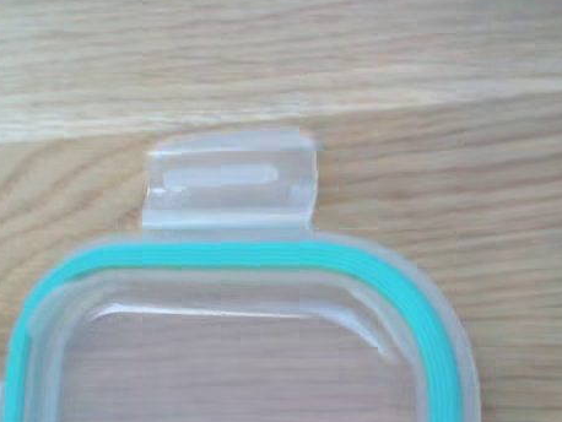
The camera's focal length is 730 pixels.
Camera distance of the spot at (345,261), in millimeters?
I'd say 178 millimeters.
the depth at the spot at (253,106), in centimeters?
Roughly 19.7 centimeters.
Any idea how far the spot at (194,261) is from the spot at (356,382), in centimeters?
My estimate is 5.2 centimeters.
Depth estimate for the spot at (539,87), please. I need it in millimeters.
170 millimeters or so.
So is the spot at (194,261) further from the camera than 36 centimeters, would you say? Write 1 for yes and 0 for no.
0
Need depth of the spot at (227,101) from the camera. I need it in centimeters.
20.0 centimeters from the camera.
